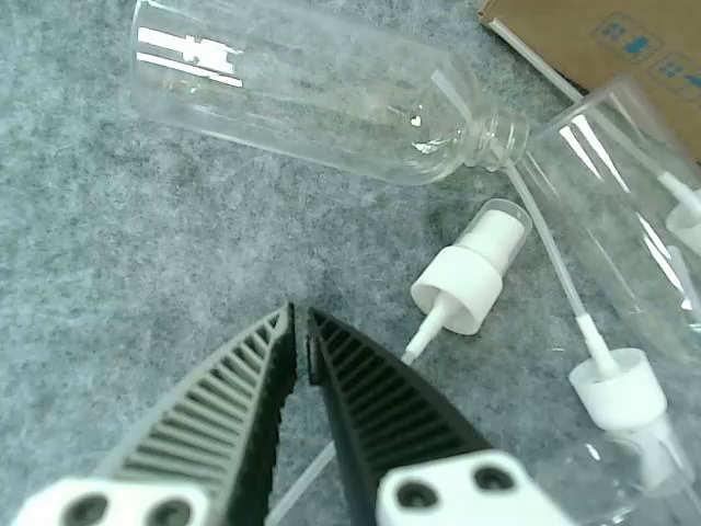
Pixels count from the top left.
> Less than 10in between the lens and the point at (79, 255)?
yep
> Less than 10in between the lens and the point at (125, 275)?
yep
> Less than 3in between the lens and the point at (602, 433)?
nope
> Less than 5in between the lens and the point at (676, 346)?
nope
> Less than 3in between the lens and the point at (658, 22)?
nope
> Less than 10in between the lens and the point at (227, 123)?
yep
